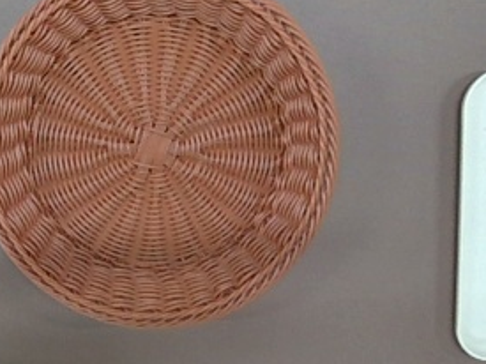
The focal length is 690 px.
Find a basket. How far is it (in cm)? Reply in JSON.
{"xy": [158, 131], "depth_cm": 58.8}
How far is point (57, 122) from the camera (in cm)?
58.8
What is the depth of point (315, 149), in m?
0.552
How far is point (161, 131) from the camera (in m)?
0.588
